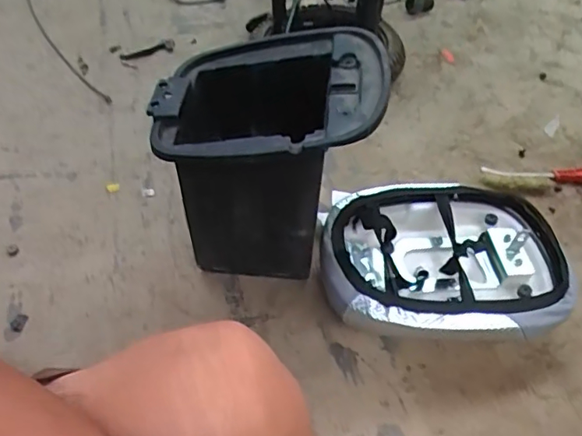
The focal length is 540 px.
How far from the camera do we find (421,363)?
2.583ft

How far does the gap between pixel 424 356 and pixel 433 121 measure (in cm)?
53.1

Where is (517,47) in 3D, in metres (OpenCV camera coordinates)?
(0.541, -0.408, 1.292)

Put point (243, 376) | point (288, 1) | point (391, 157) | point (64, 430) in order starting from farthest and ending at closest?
1. point (288, 1)
2. point (391, 157)
3. point (243, 376)
4. point (64, 430)

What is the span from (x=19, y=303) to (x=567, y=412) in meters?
0.825

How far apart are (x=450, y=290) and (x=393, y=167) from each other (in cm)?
32.0

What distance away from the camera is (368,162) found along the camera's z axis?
1.018 m

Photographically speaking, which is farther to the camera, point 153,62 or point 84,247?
point 153,62

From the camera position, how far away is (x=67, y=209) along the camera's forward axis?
98.3 centimetres

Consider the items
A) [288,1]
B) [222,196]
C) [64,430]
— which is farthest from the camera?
[288,1]

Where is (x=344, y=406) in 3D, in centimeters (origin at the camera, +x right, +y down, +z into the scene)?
(7.4, 26.0, 74.5)

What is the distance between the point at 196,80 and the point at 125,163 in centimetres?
32.6

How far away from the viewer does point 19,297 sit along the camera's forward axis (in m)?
0.850

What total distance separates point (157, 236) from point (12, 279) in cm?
23.9

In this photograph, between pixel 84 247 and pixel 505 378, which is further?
pixel 84 247

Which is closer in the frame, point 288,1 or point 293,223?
point 293,223

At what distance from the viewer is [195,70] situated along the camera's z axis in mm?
745

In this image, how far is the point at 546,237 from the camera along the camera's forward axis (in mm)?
831

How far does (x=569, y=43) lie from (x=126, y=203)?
1.116 metres

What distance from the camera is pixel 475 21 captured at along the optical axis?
4.455 feet

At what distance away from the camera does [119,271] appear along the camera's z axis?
2.866 feet

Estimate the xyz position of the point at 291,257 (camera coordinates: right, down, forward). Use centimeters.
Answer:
(0.0, 6.0, 82.7)

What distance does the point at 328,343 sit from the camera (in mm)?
818
